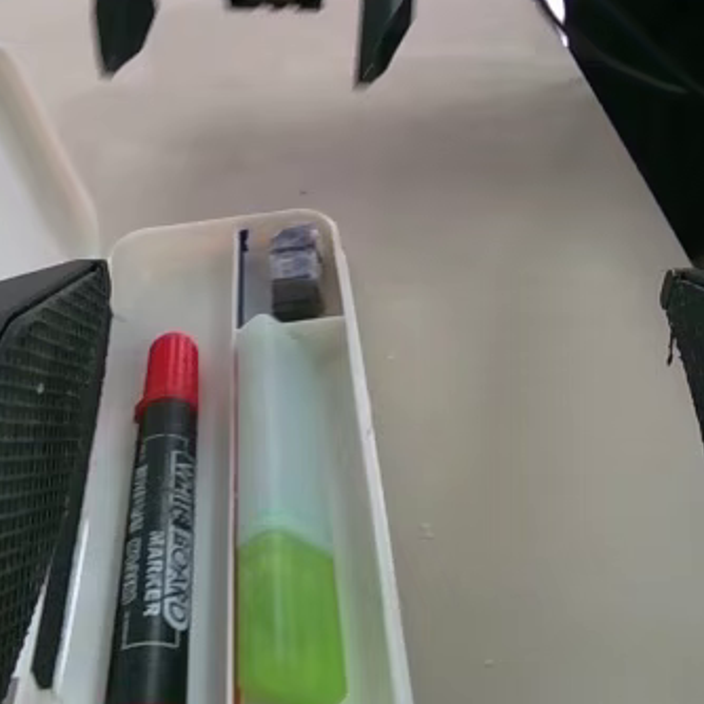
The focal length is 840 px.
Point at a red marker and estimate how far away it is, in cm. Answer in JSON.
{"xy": [148, 675], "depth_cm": 19.1}
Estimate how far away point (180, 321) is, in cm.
30.1
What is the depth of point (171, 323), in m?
0.300
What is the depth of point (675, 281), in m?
0.101
